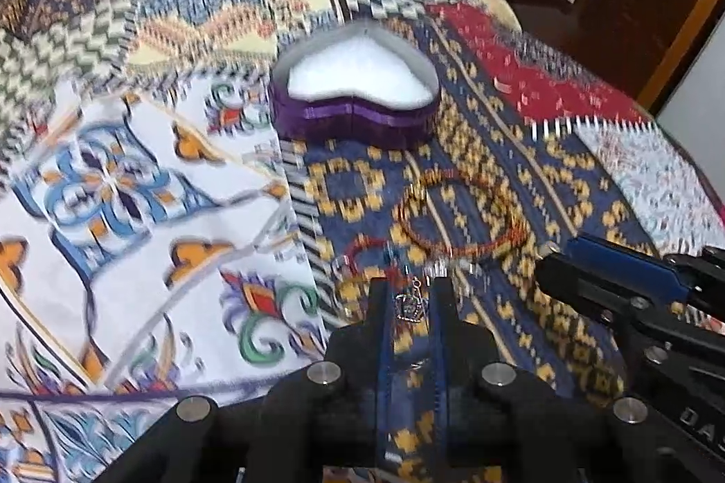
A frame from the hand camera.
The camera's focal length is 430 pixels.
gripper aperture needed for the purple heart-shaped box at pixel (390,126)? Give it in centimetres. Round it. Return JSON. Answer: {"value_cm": 10}
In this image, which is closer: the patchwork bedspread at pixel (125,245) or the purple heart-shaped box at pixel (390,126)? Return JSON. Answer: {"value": "patchwork bedspread"}
